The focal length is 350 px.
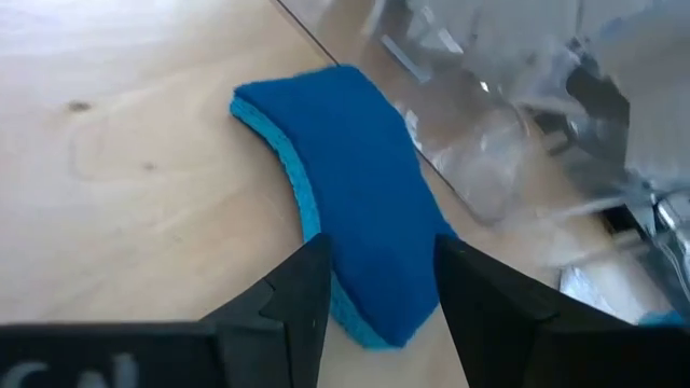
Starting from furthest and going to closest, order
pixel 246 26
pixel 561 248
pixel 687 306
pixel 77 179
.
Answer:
pixel 687 306 → pixel 561 248 → pixel 246 26 → pixel 77 179

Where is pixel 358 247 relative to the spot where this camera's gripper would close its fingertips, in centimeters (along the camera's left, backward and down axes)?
(0.6, -0.2, -0.1)

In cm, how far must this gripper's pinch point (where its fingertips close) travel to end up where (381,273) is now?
0.8

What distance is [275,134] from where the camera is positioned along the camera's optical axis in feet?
0.371

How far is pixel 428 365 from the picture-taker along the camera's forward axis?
4.92 inches

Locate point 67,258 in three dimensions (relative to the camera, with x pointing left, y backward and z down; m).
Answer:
(0.061, -0.076, 0.015)

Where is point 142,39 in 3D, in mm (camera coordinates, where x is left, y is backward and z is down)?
(62, -107, -47)

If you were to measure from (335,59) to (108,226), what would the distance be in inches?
4.65

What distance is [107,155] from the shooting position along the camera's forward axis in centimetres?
8.9

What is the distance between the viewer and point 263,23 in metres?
0.143

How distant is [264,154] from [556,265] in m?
0.193

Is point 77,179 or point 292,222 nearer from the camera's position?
point 77,179

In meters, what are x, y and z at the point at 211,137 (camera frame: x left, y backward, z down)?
(0.041, -0.108, -0.017)

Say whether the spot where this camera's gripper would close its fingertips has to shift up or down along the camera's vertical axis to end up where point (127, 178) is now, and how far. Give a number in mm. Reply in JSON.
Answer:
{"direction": "up", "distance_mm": 22}

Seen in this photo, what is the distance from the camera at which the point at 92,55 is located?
0.096 meters

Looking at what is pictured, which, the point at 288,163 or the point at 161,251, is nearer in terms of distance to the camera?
the point at 161,251

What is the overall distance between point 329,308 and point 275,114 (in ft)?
0.206

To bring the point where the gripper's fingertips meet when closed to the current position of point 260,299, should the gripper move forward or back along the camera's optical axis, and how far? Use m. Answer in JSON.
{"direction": "back", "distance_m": 0.046}

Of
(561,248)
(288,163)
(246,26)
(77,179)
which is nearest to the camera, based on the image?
(77,179)

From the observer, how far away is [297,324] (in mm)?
67

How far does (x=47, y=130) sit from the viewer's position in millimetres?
83

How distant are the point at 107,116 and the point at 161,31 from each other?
0.038m

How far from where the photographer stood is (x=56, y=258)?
75 millimetres

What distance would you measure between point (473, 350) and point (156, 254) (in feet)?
0.260

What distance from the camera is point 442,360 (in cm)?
13.0

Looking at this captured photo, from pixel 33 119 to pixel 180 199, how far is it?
3.7 cm

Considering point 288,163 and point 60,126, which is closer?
point 60,126
